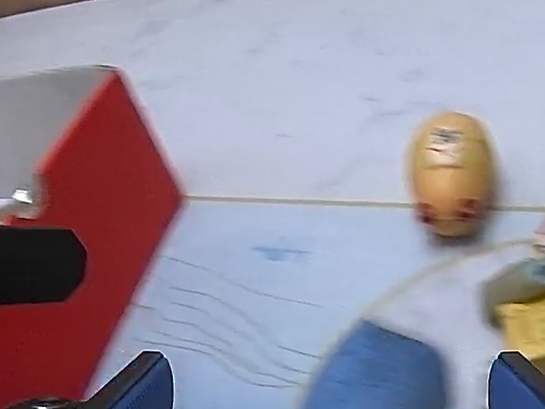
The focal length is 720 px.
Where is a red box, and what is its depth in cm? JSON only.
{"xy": [42, 119], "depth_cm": 45.6}
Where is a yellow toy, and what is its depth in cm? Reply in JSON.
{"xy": [453, 154], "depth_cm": 37.2}
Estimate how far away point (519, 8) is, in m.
0.54
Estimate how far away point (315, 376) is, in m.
0.35
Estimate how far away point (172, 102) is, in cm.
57.0
